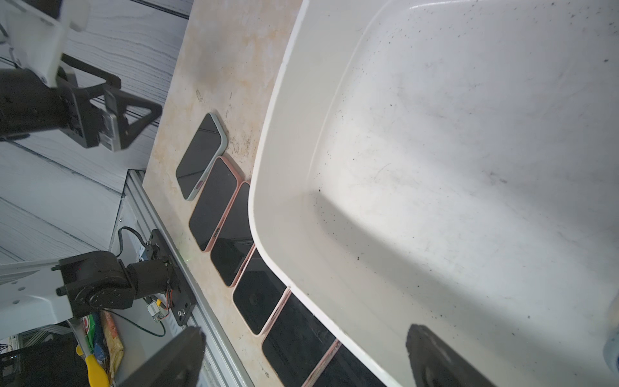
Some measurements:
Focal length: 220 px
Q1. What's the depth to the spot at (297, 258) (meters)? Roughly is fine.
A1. Looks like 0.21 meters.

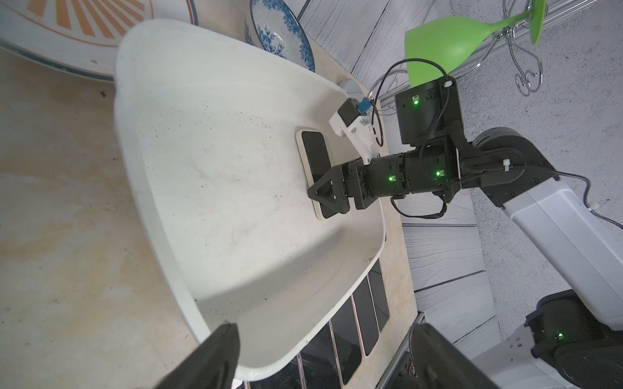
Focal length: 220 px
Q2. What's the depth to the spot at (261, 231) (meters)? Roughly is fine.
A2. Looks like 0.28 meters.

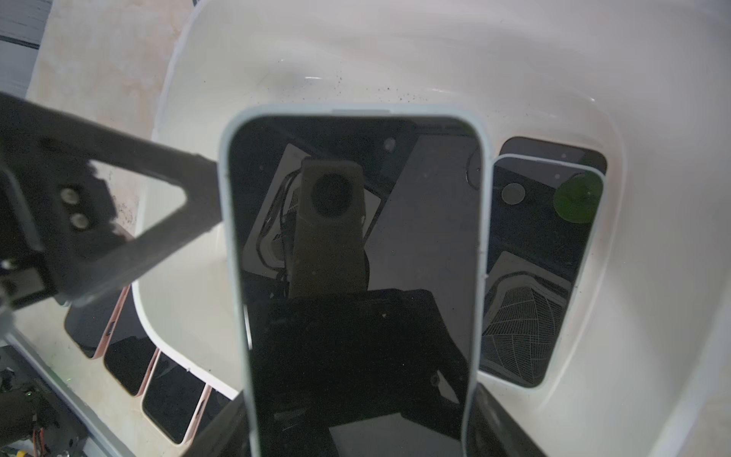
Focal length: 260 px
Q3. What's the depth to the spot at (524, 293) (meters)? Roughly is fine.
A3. Looks like 0.18 meters.

